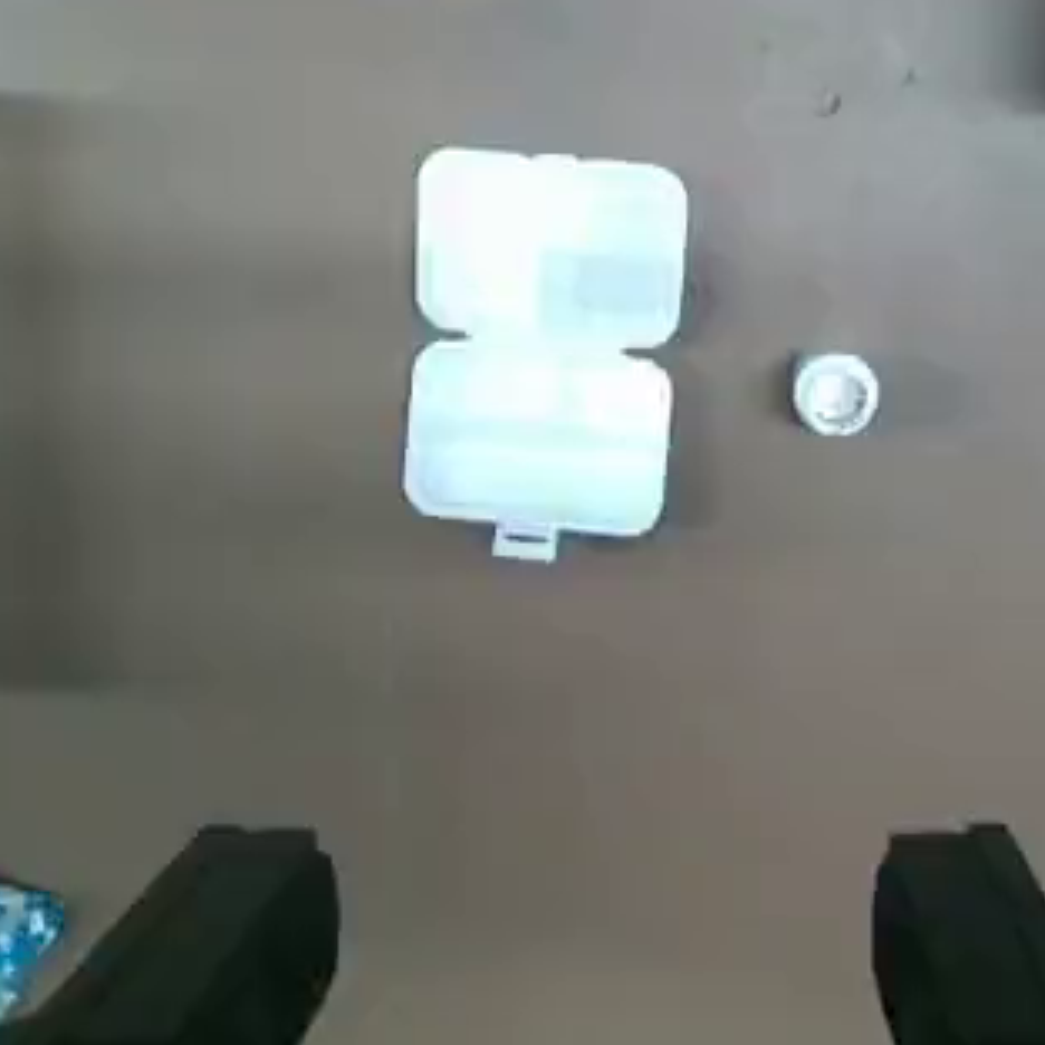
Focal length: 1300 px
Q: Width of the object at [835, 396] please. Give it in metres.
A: 0.035
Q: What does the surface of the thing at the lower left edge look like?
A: It is blue with shiny, whitish patches scattered over it.
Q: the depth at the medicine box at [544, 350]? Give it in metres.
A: 0.543
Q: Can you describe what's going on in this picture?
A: A white plastic case lies open on a plain grayish-brown surface, with a small round white object to its right. Two dark gripper fingers reach in from the bottom corners, and part of something blue and shiny shows at the lower left edge.
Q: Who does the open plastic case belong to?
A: The photo doesn't show who owns it, so I can't tell.
